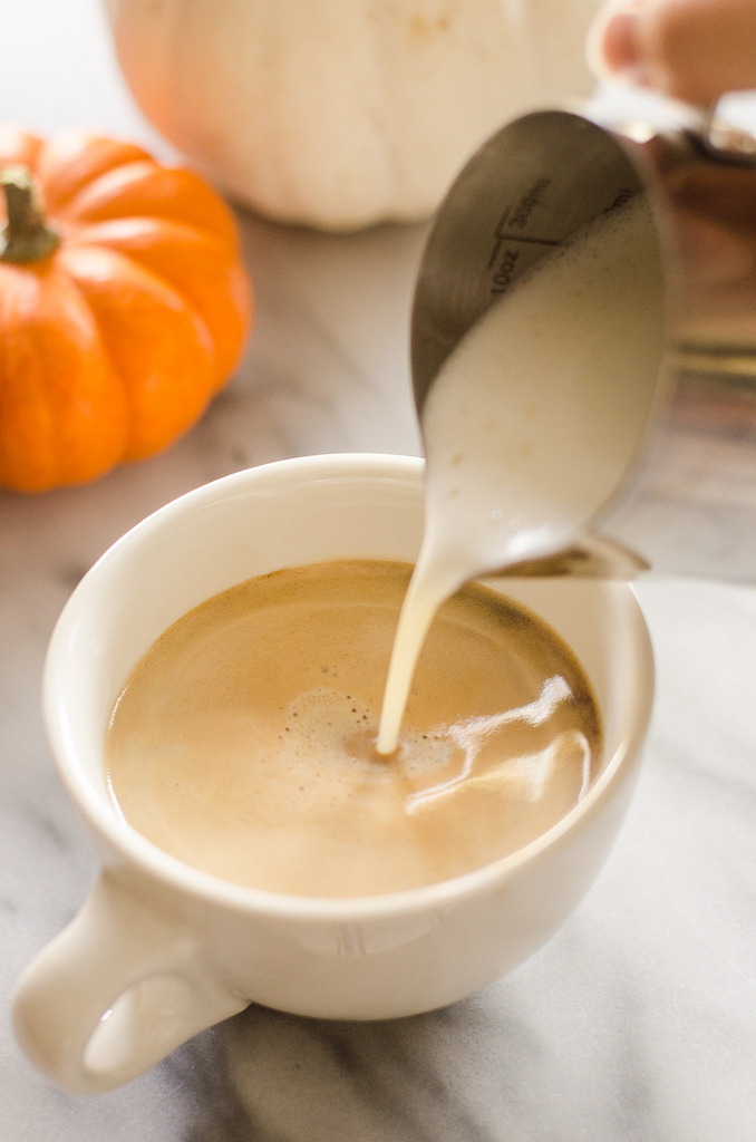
### What's the biggest dimension of the coffee in mug seen at (311, 727)? Report lengths in cm. Return JSON.
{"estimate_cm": 8.7}

### Confirm or deny: the white ceramic mug seen at (270, 939) is wider than 20 cm. Return JSON.
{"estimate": false}

### How far does the camera sit from the white ceramic mug seen at (270, 939)? Report lengths in cm. Return JSON.
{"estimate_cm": 24.8}

